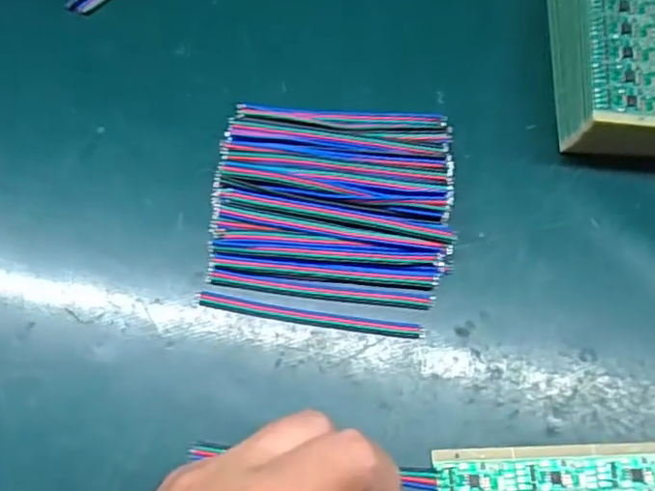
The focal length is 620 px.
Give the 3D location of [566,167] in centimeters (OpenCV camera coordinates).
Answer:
(11.3, -3.7, 29.4)

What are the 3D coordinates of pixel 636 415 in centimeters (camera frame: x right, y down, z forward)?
(12.7, 7.0, 25.5)

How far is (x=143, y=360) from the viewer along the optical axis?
258 mm

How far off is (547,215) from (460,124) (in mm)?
60

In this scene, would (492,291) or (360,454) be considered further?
(492,291)

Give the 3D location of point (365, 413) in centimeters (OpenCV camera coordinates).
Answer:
(1.5, 6.8, 25.3)

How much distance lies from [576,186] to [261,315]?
15.7cm

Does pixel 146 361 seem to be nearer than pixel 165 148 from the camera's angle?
Yes

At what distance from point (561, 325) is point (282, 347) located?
0.397 ft

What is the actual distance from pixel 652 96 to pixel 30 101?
0.940 feet

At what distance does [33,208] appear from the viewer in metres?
0.28

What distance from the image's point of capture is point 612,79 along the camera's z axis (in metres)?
0.27

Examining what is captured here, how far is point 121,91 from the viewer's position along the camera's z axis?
30.7cm

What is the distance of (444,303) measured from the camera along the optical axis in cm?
27.0

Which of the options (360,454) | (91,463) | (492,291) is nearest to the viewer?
(360,454)

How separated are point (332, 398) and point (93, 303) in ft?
0.36

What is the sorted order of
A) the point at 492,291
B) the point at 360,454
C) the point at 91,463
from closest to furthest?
1. the point at 360,454
2. the point at 91,463
3. the point at 492,291

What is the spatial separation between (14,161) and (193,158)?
0.272 ft

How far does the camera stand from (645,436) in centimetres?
25.3

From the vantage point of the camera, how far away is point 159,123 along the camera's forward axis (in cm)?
29.9

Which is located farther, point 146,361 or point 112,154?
point 112,154

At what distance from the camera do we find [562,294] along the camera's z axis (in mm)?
274

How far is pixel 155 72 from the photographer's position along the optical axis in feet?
1.01
